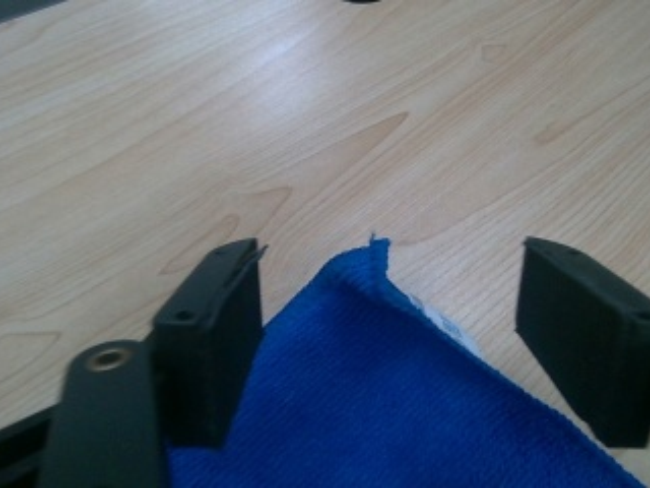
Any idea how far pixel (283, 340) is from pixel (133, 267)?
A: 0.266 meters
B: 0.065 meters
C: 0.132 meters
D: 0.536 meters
B

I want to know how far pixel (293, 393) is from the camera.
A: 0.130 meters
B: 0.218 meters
A

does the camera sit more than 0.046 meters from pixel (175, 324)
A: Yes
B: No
A

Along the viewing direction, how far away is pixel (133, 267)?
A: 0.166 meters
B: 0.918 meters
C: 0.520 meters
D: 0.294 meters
A

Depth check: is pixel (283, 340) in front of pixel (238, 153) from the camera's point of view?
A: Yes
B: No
A

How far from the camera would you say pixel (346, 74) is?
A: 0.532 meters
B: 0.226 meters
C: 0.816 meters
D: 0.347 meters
B

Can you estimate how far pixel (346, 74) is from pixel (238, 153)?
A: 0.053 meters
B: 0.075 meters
B

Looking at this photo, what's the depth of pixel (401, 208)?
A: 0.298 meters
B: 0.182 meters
B

